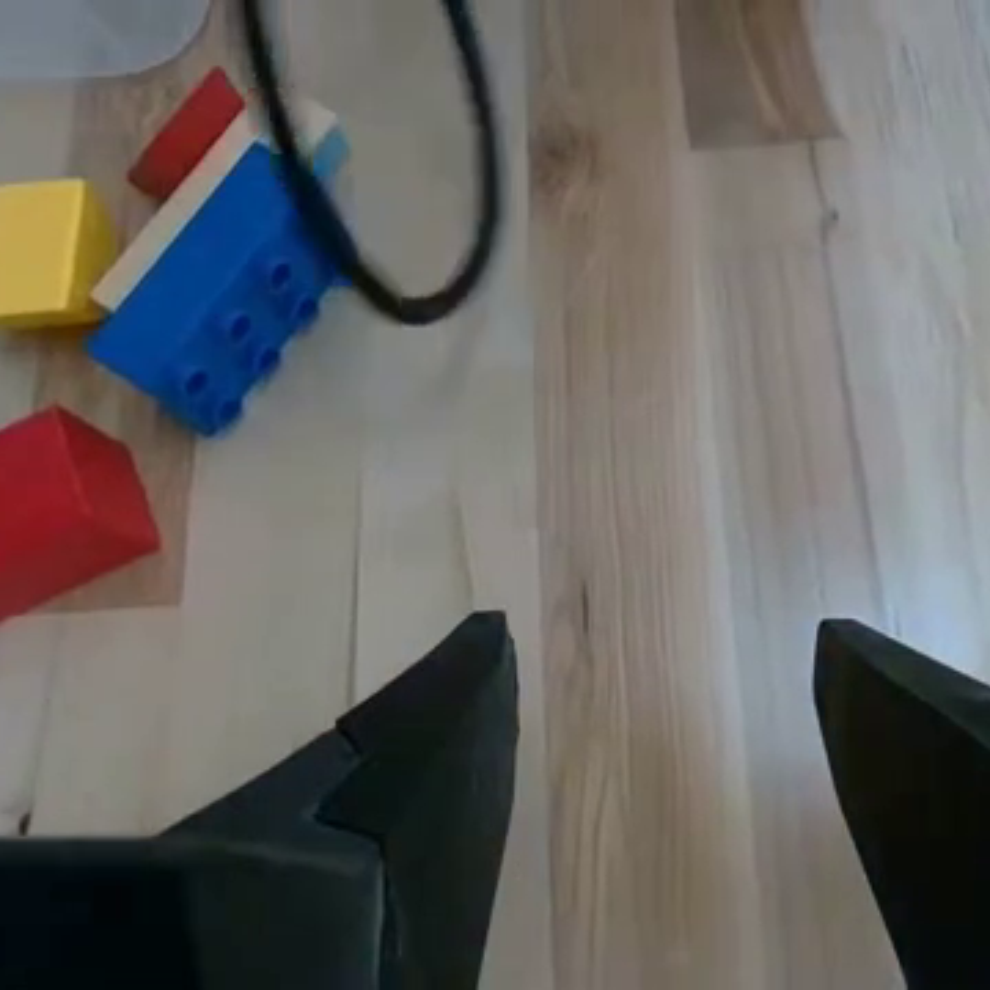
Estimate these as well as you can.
> Which way must the red block at (12, 521) move, left or right in the image, to line up with the gripper?
Options: left | right
right
> Does the blue block at (207, 320) fall outside a 1.9 inches band around the gripper's pointing axis? (Note: this means strictly more than that distance away.)
Options: Yes | No
Yes
